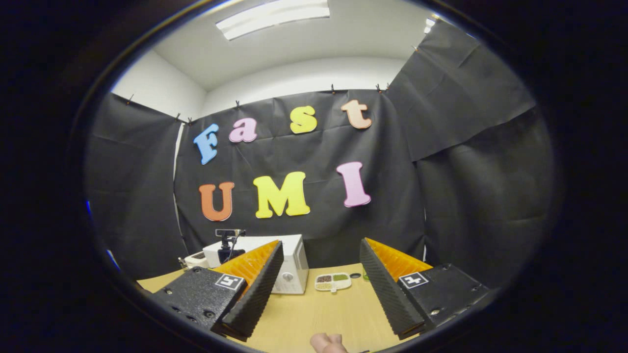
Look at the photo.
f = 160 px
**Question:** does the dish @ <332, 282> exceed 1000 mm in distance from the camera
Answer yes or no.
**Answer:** no

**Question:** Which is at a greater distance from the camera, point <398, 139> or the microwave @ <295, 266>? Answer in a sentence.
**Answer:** Depth comparison of point <398, 139> and the microwave @ <295, 266>: the farther is point <398, 139>.

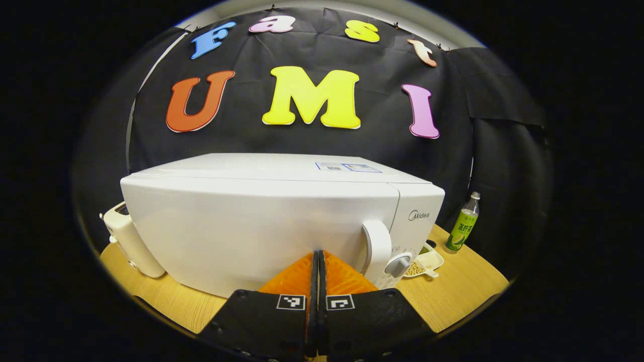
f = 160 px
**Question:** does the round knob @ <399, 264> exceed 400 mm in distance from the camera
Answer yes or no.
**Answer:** no

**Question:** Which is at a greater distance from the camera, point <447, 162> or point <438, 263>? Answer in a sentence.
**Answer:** Depth comparison of point <447, 162> and point <438, 263>: the farther is point <447, 162>.

